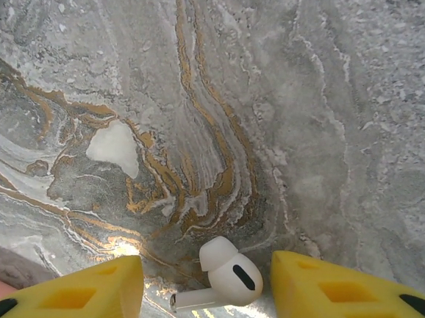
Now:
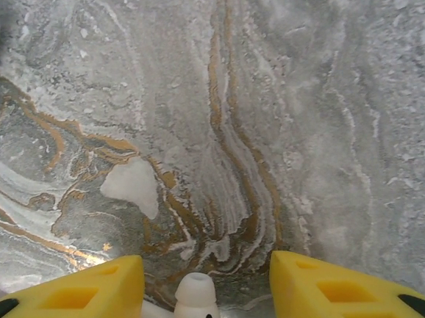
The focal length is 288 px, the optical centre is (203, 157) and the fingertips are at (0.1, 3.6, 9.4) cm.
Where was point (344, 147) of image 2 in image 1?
[315, 94]
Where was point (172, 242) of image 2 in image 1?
[153, 200]
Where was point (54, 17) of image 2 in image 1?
out of view
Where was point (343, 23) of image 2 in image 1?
out of view
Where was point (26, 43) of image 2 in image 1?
[13, 23]
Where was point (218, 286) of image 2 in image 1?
[200, 240]
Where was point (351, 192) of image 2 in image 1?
[324, 140]
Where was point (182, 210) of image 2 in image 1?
[161, 168]
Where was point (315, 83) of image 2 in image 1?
[280, 32]
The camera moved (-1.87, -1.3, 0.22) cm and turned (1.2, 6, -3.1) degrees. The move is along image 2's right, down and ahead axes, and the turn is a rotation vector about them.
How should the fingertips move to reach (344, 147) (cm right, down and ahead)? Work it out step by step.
In image 1: (315, 94)
Lens distortion: small
Without the rotation = (315, 94) rotated by (-1.2, -6, 3.1) degrees = (284, 107)
Disparity in x = 284 - 344 = -60 px
Pixels from centre = 284 - 203 = 81 px
Depth = (focal length * move right - pixels from centre * move ahead) / disparity = (288 * (-1.87) - 81 * 0.22) / (-60) = (-538.56 - 17.82) / (-60) = -556.38 / (-60) = 9.3 cm
Right of the camera = (x - centre x) * depth / focal length = (344 - 203) * 9.3 / 288 = 4.6 cm
Down from the camera = (y - centre y) * depth / focal length = (147 - 157) * 9.3 / 288 = -0.3 cm
Offset = (right, down, depth) - fingertips = (4.6, -0.3, 9.3) - (0.1, 3.6, 9.4) = (4.5, -3.9, -0.1) cm
Would the fingertips close on that exact spot? no
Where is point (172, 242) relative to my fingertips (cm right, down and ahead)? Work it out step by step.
In image 1: (153, 200)
Lens distortion: small
Without the rotation = (153, 200) rotated by (-1.2, -6, 3.1) degrees = (119, 204)
Disparity in x = 119 - 172 = -53 px
Pixels from centre = 119 - 203 = -84 px
Depth = (focal length * move right - pixels from centre * move ahead) / disparity = (288 * (-1.87) - (-84) * 0.22) / (-53) = (-538.56 - (-18.48)) / (-53) = -520.08 / (-53) = 9.8 cm
Right of the camera = (x - centre x) * depth / focal length = (172 - 203) * 9.8 / 288 = -1.1 cm
Down from the camera = (y - centre y) * depth / focal length = (242 - 157) * 9.8 / 288 = 2.9 cm
Offset = (right, down, depth) - fingertips = (-1.1, 2.9, 9.8) - (0.1, 3.6, 9.4) = (-1.2, -0.7, 0.4) cm
Would the fingertips close on that exact spot? maybe
